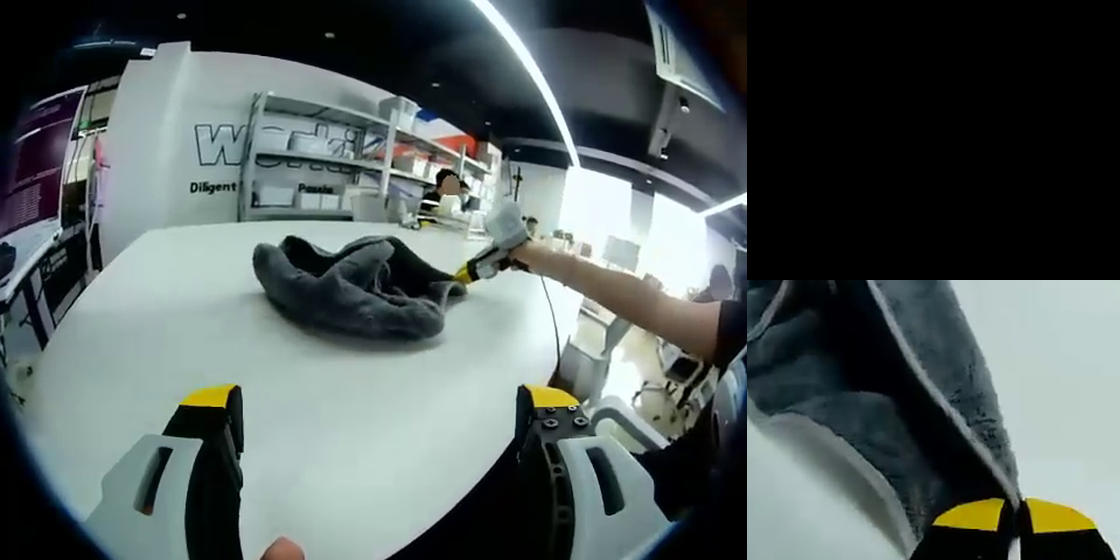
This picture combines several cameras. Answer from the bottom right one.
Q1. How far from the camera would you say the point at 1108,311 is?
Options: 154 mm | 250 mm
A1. 250 mm

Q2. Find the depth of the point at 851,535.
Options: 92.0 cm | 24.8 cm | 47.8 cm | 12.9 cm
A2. 12.9 cm

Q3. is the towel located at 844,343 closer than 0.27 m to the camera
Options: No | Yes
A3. Yes

